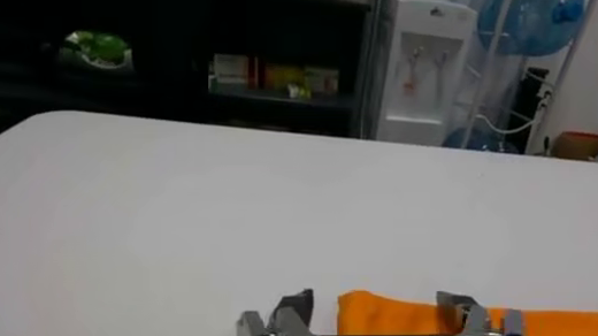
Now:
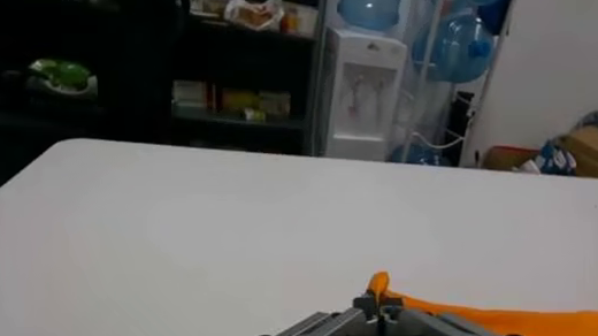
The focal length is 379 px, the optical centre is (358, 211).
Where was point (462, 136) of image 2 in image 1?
[532, 119]
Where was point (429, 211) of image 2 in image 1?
[570, 229]
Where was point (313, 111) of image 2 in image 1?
[363, 88]
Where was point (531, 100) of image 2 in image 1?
out of view
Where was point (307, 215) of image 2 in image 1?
[385, 235]
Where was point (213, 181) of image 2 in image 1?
[240, 174]
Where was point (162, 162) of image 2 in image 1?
[170, 144]
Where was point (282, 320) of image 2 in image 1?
out of view
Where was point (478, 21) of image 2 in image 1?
out of view
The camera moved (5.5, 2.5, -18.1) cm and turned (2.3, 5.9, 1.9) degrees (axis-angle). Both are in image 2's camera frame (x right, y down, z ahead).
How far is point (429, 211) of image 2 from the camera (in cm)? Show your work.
Same point in image 1: (570, 229)
Lens distortion: small
Without the rotation = (570, 229) rotated by (-2.3, -5.9, -1.9) degrees = (522, 237)
Shift in x = 522 - 429 = 93 px
Pixels from centre = 522 - 358 = 164 px
Depth = (focal length · move right - pixels from centre · move ahead) / shift = (379 · 5.5 - 164 · (-18.1)) / 93 = (2084.5 - (-2968.4)) / 93 = 5052.9 / 93 = 54.3 cm
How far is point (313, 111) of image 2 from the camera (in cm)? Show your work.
Same point in image 1: (363, 88)
Lens distortion: small
Without the rotation = (363, 88) rotated by (-2.3, -5.9, -1.9) degrees = (320, 105)
Shift in x = 320 - 313 = 7 px, too small to triangulate
Depth by eye ≈ 178.9 cm
